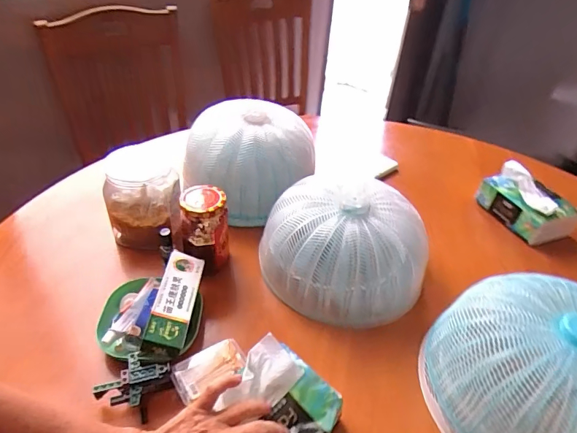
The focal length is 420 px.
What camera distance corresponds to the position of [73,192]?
1361 millimetres

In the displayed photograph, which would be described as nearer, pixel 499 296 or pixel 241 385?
pixel 241 385

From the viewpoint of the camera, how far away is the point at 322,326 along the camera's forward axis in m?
0.567

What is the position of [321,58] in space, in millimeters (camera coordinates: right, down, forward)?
(147, -721, 1940)

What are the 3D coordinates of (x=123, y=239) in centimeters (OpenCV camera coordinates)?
(-26.8, 3.8, 67.0)

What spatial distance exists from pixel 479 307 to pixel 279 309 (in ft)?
0.826

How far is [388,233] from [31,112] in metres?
1.340

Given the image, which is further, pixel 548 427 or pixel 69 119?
pixel 69 119

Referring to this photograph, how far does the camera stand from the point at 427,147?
39.53 inches

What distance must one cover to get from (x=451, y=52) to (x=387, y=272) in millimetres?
2236

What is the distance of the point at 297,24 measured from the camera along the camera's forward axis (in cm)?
173.1

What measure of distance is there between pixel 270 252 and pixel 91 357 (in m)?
1.184

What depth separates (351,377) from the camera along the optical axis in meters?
0.520

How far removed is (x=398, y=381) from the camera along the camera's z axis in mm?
539

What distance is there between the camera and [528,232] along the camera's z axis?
0.733m

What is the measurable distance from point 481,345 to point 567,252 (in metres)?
0.449

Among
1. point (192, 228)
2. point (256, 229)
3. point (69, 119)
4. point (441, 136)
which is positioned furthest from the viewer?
point (69, 119)

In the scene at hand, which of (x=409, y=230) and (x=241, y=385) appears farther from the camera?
(x=409, y=230)

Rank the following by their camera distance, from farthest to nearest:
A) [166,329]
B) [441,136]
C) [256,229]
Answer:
[441,136], [256,229], [166,329]

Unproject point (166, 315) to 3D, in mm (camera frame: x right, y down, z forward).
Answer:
(-148, 119, 505)

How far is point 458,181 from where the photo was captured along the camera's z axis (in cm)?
96.5

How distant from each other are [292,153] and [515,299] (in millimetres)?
407

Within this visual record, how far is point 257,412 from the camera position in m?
0.423
